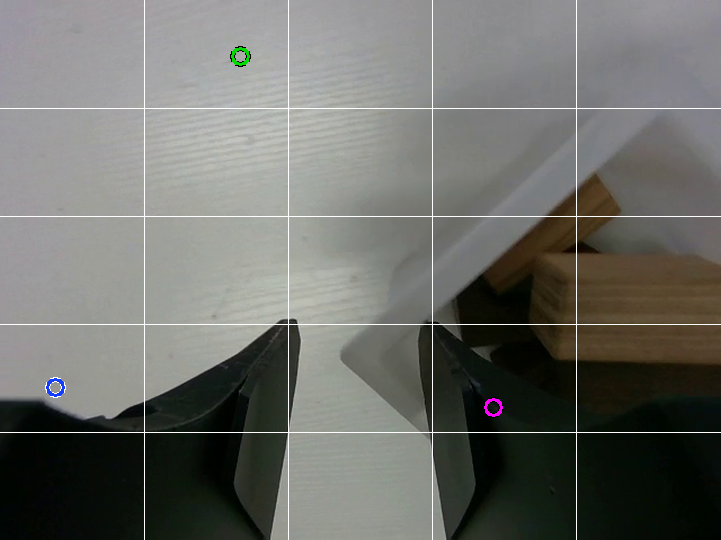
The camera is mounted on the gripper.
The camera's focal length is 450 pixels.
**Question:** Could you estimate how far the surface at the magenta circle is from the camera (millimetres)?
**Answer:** It's 74 millimetres away.

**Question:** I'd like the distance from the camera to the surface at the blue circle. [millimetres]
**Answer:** The surface at the blue circle sits about 247 millimetres away.

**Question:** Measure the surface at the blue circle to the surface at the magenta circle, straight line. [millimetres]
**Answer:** Approximately 263 millimetres.

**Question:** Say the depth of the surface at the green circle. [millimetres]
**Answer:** The camera is 185 millimetres from the surface at the green circle.

